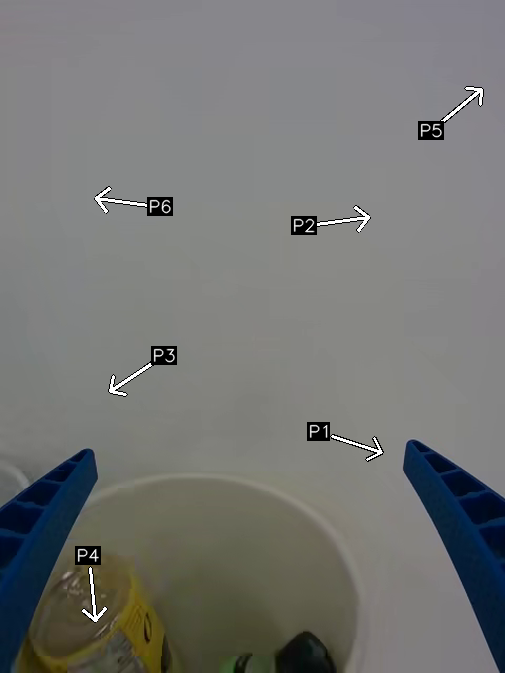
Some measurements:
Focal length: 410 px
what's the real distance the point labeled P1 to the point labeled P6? 33.3 cm
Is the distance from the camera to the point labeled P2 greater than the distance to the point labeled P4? Yes
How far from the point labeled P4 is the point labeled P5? 46.0 cm
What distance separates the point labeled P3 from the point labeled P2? 27.4 cm
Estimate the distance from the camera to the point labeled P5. 33.3 cm
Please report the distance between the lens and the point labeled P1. 35.0 cm
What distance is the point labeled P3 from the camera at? 37.1 cm
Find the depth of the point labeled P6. 36.3 cm
